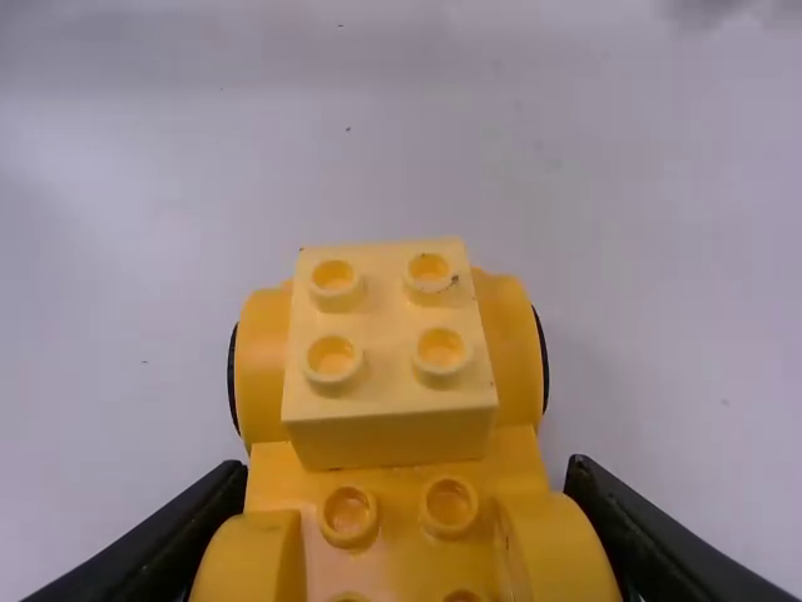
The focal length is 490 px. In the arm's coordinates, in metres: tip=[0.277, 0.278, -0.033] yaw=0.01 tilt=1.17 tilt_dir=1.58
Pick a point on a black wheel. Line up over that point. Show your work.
Black wheel: pixel (229, 373)
Spot straight below the gripper: (406, 487)
Error right in the image ≈ -0.034 m
Error up in the image ≈ 0.016 m
Image right, in the arm's axes = (cos(yaw), sin(yaw)) = (cos(0.01), sin(0.01)) = (1.000, 0.010)
Image up, in the arm's axes = (-sin(yaw), cos(yaw)) = (-0.010, 1.000)
Move = error right × image right + error up × image up = -0.034 × (1.000, 0.010) + 0.016 × (-0.010, 1.000) = (-0.034, 0.016) m
Target = tip + move = (0.277, 0.278) + (-0.034, 0.016) = (0.243, 0.294) m
Distance to move = √((-0.034)² + 0.016²) = 0.038 m
Lined up before the move (within 0.02 m)? 0.038 ≥ 0.02, so no
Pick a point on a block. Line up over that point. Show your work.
Block: pixel (391, 383)
Spot straight below the gripper: (406, 487)
Error right in the image ≈ -0.002 m
Error up in the image ≈ 0.003 m
Image right, in the arm's axes = (cos(yaw), sin(yaw)) = (cos(0.01), sin(0.01)) = (1.000, 0.010)
Image up, in the arm's axes = (-sin(yaw), cos(yaw)) = (-0.010, 1.000)
Move = error right × image right + error up × image up = -0.002 × (1.000, 0.010) + 0.003 × (-0.010, 1.000) = (-0.002, 0.003) m
Target = tip + move = (0.277, 0.278) + (-0.002, 0.003) = (0.275, 0.281) m
Distance to move = √((-0.002)² + 0.003²) = 0.004 m
Lined up before the move (within 0.02 m)? 0.004 < 0.02, so yes
